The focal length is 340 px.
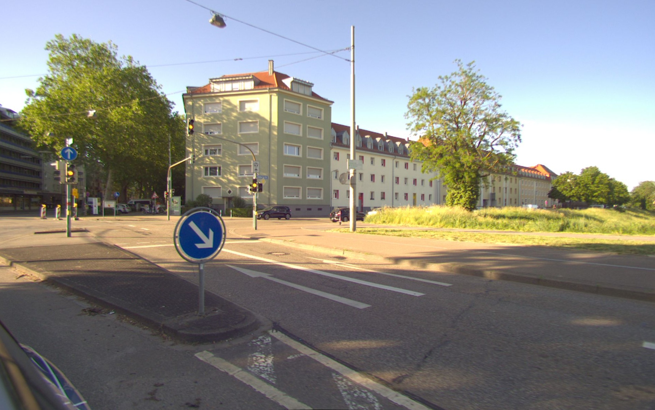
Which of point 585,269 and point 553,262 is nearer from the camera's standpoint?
point 585,269

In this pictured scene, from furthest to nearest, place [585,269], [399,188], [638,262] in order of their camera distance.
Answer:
[399,188]
[638,262]
[585,269]

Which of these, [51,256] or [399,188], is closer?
[51,256]

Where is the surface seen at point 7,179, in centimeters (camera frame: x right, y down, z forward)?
(-5991, -449, 6482)

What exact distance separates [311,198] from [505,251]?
40829 millimetres

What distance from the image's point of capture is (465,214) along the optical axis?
28331 millimetres

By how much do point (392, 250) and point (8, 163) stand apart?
8827 cm

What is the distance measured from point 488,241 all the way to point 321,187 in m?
40.6

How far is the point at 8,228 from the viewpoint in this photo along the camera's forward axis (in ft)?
47.2

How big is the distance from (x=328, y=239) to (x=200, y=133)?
41.3 m

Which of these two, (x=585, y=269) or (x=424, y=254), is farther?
(x=424, y=254)

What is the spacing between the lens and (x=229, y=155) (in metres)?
47.2

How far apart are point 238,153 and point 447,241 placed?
39861 millimetres

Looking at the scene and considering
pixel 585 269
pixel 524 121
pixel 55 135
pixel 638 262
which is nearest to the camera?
pixel 585 269

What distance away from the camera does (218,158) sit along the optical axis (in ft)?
156

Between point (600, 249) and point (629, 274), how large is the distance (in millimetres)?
3254

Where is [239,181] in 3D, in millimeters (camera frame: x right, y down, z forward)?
(-11420, -2954, 47160)

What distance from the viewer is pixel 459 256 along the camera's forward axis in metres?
8.77

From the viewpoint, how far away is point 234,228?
17303 mm

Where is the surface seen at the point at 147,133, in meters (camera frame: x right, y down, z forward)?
(-21.21, -8.32, 41.19)

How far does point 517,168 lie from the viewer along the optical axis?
1291 inches

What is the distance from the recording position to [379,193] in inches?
2368

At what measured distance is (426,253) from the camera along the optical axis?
9359 millimetres
